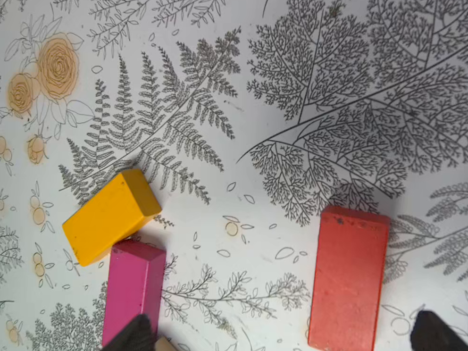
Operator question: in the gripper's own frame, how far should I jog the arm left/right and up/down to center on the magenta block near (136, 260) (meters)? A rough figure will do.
left by 0.08m / down by 0.04m
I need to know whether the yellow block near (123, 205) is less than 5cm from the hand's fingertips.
no
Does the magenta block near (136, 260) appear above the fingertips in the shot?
yes
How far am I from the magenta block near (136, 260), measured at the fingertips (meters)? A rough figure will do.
~0.12m
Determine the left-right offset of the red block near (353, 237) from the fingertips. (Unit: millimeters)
right by 31mm
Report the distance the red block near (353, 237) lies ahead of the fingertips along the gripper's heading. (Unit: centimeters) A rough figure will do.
~5cm
